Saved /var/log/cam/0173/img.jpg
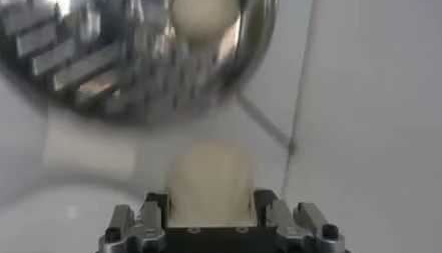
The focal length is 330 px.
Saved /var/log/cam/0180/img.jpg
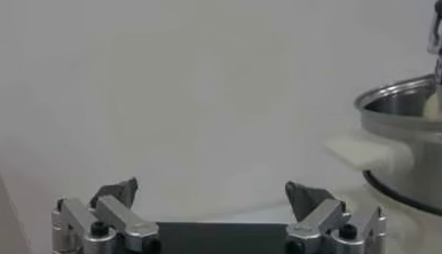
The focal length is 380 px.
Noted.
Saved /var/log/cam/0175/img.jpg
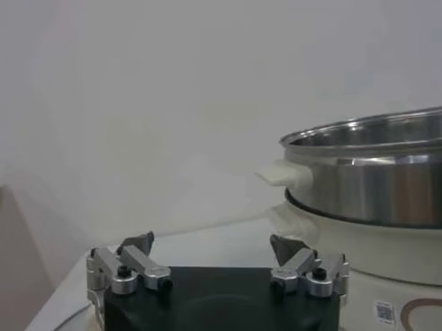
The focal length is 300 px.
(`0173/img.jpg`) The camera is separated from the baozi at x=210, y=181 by 0.231 metres.
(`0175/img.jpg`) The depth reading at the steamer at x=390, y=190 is 0.268 metres.
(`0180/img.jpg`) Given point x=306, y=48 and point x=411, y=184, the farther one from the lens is point x=306, y=48.
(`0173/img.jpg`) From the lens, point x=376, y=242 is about 0.643 metres away.
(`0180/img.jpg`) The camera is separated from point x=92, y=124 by 0.676 metres.
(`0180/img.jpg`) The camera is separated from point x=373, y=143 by 0.329 metres.
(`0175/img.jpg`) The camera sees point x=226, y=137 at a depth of 0.692 metres.
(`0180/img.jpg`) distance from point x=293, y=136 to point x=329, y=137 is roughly 0.064 metres
